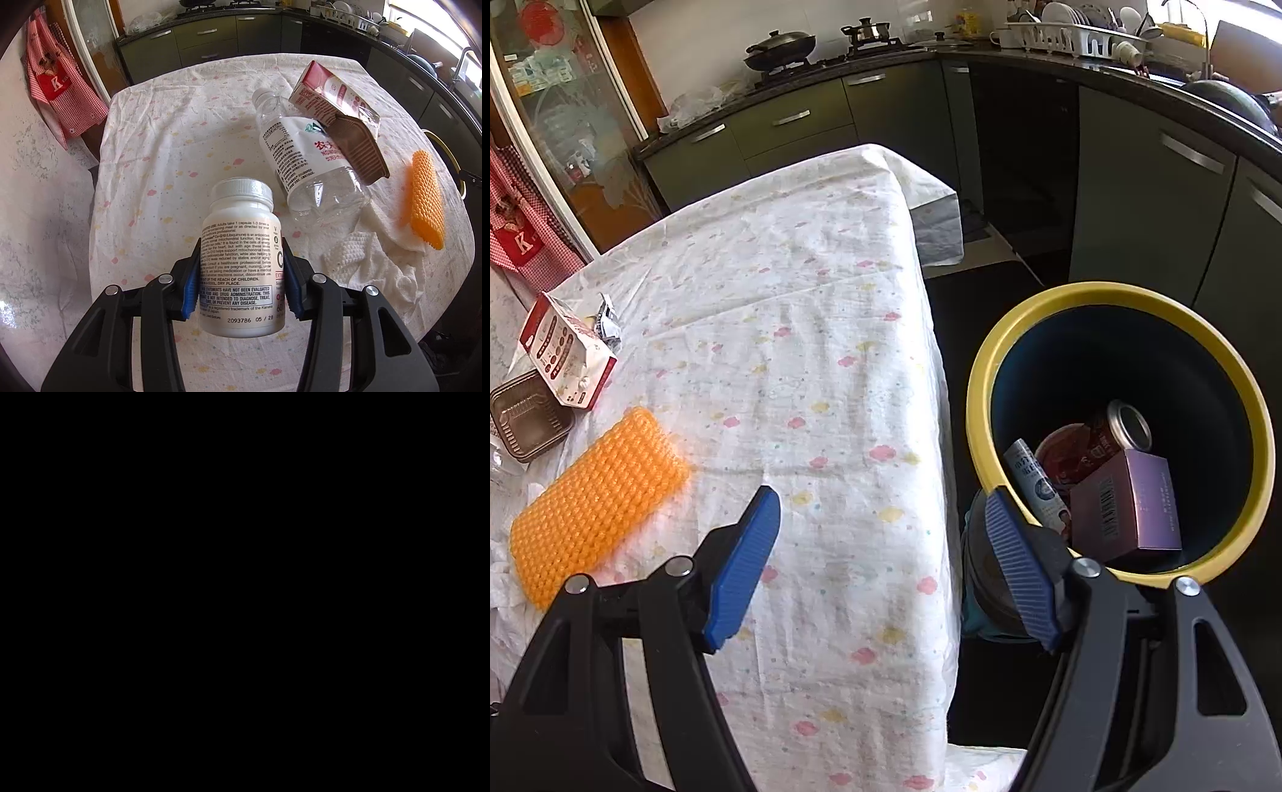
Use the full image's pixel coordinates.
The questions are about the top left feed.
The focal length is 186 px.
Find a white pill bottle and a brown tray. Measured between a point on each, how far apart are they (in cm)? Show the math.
White pill bottle: pixel (241, 259), depth ≈ 8.2 cm
Brown tray: pixel (358, 147), depth ≈ 12.6 cm
Offset across the image ≈ 12.0 cm
Depth offset = 12.6 − 8.2 = 4.4 cm
Straight-line distance = √(offset across the image² + depth offset²) = √(12.0² + 4.4²) = 12.8 cm
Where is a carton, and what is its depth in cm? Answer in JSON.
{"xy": [331, 93], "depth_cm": 15.8}
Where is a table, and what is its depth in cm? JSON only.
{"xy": [168, 156], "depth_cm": 20.5}
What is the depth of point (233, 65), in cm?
29.4
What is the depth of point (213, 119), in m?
0.234
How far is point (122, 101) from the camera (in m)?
0.267
